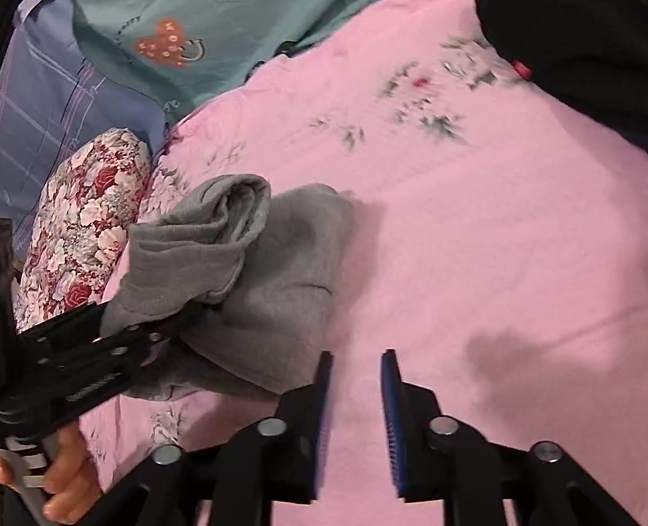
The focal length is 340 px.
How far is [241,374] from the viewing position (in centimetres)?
23.0

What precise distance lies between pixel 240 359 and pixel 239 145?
0.411m

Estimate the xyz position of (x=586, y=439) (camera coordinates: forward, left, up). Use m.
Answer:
(0.120, -0.132, -0.090)

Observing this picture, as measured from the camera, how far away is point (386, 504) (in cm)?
16.1

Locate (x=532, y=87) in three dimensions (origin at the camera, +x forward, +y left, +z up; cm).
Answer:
(26.5, -20.2, 17.9)

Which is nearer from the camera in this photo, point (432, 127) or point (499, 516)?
point (499, 516)

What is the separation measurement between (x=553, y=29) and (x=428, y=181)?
0.695 ft

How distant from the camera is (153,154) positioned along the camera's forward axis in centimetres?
76.7

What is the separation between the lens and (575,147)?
0.214 meters

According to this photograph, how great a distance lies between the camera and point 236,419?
260 mm

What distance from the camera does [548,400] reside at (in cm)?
14.5

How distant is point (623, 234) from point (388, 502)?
0.226 metres

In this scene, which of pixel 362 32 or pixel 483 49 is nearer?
pixel 483 49

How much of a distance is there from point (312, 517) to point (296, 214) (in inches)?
8.91

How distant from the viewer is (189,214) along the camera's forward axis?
0.697ft

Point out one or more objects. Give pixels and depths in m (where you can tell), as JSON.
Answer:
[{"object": "black garment", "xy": [641, 57]}, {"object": "floral pillow", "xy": [83, 223], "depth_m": 0.636}]

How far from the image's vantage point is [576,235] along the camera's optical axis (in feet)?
0.599

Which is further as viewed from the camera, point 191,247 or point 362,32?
point 362,32
